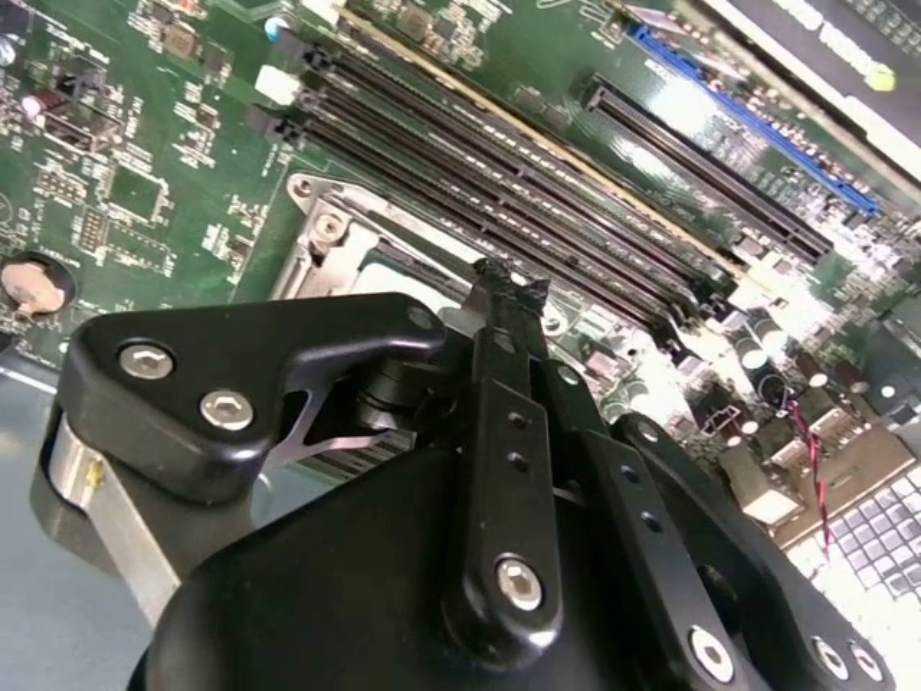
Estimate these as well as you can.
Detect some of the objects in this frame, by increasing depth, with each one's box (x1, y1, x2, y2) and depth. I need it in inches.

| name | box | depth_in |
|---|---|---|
| green computer motherboard | [0, 0, 921, 453] | 6.8 |
| red and black wire | [786, 399, 832, 557] | 7.5 |

